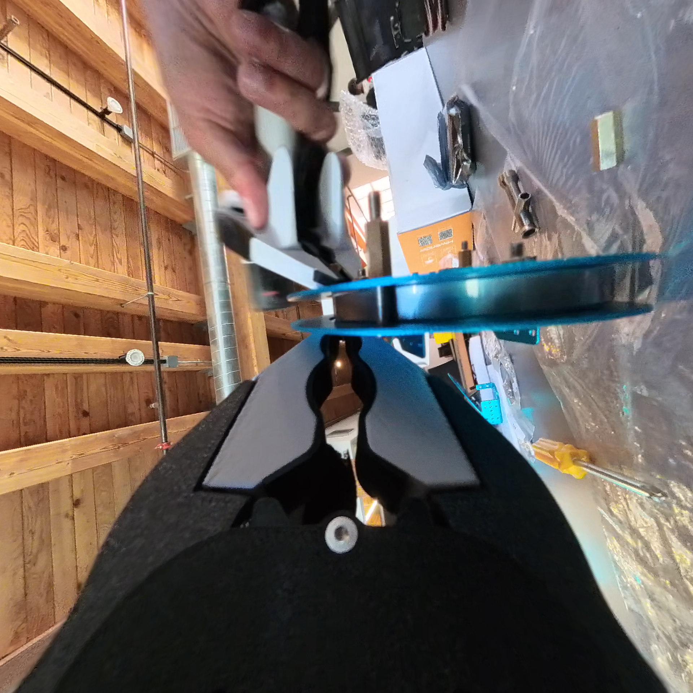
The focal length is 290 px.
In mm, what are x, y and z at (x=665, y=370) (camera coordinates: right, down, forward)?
(100, 8, 91)

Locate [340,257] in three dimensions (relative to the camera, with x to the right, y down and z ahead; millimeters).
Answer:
(-3, -48, 156)

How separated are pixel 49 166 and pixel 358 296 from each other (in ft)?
11.638

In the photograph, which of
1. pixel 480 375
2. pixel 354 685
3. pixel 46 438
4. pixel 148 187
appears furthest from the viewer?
pixel 148 187

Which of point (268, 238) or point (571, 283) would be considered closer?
point (571, 283)

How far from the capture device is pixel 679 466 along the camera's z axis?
0.094 metres

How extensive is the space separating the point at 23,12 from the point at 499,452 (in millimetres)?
4408

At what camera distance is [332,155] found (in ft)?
0.522

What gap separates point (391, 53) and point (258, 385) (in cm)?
244.7

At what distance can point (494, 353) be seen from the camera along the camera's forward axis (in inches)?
14.99

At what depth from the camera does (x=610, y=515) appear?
151mm

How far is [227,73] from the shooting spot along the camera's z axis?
0.150 m

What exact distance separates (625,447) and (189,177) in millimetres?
4724

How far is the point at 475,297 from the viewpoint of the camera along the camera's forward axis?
69 millimetres

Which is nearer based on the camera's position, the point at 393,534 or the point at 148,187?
the point at 393,534

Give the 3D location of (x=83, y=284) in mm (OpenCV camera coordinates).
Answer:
(-1882, -444, 2084)

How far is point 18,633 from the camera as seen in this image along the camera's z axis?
1.700 meters

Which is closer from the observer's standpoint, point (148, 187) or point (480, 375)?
point (480, 375)

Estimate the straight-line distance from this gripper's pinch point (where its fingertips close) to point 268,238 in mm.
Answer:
64

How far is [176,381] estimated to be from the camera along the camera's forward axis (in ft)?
9.929

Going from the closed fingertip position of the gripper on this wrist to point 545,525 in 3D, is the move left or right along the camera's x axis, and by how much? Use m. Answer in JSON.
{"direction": "right", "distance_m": 0.039}

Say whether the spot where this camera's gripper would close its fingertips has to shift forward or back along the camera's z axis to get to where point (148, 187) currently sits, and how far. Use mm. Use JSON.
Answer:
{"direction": "forward", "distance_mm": 2676}

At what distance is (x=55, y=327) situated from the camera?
6.993 ft

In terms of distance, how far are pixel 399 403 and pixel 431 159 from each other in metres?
0.330

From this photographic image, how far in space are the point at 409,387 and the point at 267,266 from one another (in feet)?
0.367

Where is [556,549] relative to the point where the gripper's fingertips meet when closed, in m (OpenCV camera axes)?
(0.038, 0.052, -0.099)

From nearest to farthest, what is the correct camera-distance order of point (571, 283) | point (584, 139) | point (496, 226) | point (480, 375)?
point (571, 283)
point (584, 139)
point (496, 226)
point (480, 375)
